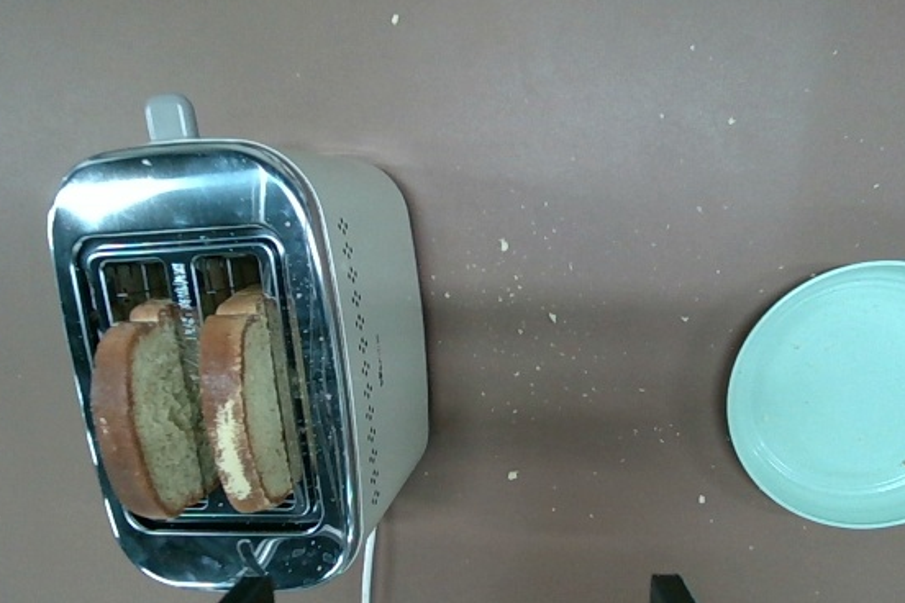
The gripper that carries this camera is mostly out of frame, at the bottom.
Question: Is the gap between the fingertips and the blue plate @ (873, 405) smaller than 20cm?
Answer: no

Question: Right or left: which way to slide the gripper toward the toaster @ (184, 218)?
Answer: left

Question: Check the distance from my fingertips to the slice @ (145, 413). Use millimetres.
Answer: approx. 208mm

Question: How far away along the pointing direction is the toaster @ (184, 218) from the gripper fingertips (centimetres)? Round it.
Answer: approx. 16cm

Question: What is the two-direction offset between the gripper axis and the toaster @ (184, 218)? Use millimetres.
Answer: 148mm to the left / 113mm up

